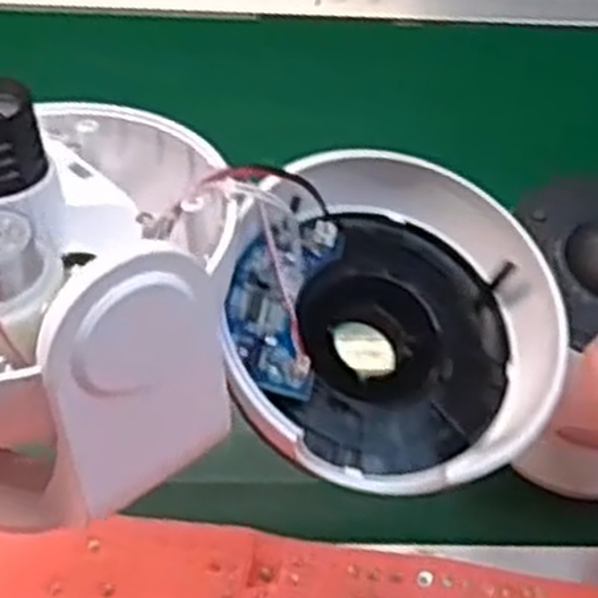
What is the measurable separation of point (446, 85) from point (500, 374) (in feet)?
1.320

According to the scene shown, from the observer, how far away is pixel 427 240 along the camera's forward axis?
37.9cm

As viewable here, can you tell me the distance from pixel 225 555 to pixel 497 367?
0.136 meters

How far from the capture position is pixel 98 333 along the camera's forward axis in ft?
0.800

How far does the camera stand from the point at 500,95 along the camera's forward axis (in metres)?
0.714

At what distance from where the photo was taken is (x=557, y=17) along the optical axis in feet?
2.356

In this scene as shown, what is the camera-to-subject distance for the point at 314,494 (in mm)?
455

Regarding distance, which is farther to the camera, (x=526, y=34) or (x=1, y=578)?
(x=526, y=34)

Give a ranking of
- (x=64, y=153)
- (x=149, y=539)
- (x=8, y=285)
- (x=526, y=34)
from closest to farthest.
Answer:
(x=8, y=285)
(x=64, y=153)
(x=149, y=539)
(x=526, y=34)

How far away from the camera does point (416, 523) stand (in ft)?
1.486

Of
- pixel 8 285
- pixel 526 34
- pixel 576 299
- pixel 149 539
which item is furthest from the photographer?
pixel 526 34

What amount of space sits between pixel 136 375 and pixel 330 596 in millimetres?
180

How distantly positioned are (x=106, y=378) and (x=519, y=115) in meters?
0.536

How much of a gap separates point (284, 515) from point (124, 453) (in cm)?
19.4

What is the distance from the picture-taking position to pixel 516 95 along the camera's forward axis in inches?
28.16

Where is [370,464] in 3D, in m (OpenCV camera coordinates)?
(0.023, 0.053, 0.328)

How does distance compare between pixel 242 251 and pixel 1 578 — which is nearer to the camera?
pixel 242 251

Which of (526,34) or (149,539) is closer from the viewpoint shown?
(149,539)

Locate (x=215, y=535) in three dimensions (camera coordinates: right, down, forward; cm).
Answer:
(-3.3, 9.4, 42.0)

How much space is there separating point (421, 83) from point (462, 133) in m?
0.048

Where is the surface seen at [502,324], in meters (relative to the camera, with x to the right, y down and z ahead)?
(0.074, 0.009, 0.366)

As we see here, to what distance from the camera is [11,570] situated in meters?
0.412

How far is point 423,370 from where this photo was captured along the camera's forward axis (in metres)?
0.348
